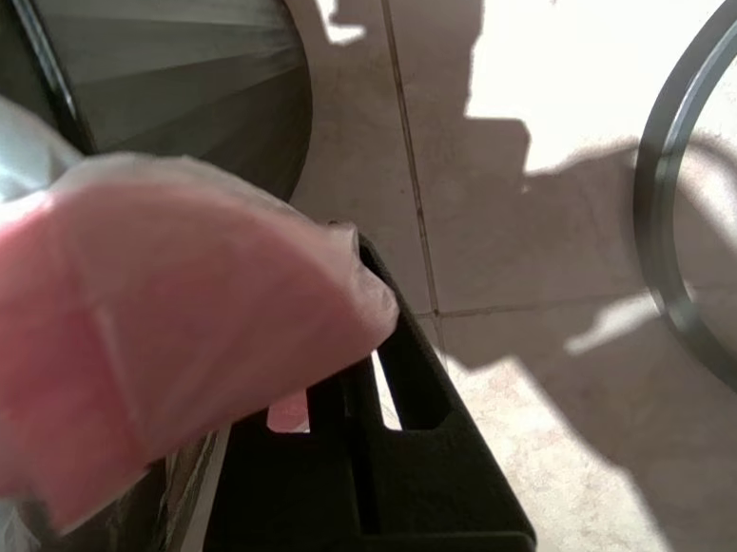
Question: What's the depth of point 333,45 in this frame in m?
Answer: The depth of point 333,45 is 0.291 metres.

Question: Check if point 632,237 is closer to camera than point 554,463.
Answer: yes

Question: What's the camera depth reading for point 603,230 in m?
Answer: Point 603,230 has a depth from the camera of 0.316 metres.

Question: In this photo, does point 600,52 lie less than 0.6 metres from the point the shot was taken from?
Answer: yes

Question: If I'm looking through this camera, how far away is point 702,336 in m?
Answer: In camera coordinates, point 702,336 has a depth of 0.331 metres.

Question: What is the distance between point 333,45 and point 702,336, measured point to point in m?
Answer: The real-world distance between point 333,45 and point 702,336 is approximately 0.233 metres.

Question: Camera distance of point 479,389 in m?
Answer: In this image, the depth of point 479,389 is roughly 0.358 metres.

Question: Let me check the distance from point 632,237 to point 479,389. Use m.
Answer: In the real scene, point 632,237 and point 479,389 are separated by 0.113 metres, point to point.

